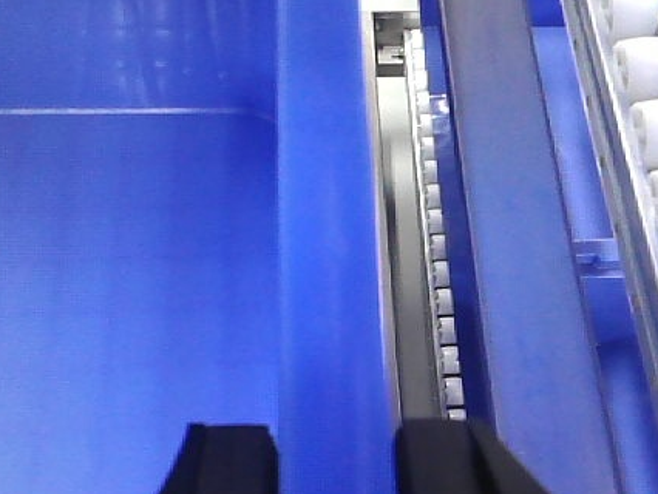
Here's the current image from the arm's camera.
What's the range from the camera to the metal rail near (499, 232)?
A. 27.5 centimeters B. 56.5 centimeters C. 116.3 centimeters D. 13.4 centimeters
A. 27.5 centimeters
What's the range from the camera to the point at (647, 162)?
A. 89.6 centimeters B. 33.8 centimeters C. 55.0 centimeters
B. 33.8 centimeters
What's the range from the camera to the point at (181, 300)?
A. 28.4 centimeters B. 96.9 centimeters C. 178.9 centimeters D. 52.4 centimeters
A. 28.4 centimeters
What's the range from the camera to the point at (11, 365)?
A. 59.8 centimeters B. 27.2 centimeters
B. 27.2 centimeters
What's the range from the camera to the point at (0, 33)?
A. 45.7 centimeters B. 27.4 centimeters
B. 27.4 centimeters
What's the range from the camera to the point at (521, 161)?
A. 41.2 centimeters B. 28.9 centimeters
B. 28.9 centimeters
